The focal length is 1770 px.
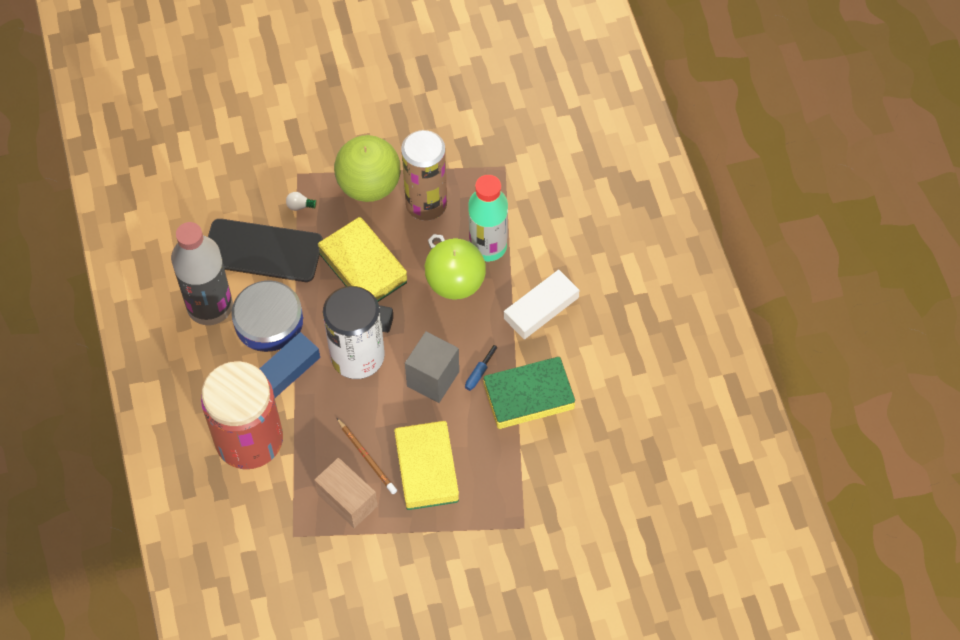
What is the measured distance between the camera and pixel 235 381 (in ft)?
6.553

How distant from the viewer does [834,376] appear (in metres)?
3.083

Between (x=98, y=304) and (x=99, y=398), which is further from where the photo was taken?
(x=99, y=398)

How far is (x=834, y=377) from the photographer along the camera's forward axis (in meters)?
3.082

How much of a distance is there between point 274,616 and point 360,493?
0.554 ft

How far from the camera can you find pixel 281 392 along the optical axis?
7.021ft

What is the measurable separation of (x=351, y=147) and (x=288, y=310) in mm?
225

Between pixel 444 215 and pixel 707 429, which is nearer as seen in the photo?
pixel 707 429

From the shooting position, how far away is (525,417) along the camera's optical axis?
2107mm

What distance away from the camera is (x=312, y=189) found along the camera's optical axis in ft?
7.463

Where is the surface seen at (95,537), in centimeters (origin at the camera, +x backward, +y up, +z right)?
(-294.9, -36.2, -64.0)

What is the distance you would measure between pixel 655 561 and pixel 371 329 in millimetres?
423

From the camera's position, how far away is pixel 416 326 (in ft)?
7.158

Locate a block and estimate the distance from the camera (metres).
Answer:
[432, 367], 2.083 metres

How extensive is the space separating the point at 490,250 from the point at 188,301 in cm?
37.5

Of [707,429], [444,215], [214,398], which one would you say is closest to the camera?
[214,398]

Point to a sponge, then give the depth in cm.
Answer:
(529,392), 211.3 cm

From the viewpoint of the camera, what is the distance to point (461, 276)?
84.46 inches

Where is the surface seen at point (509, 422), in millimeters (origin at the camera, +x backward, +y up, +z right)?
(-2107, -122, 35)
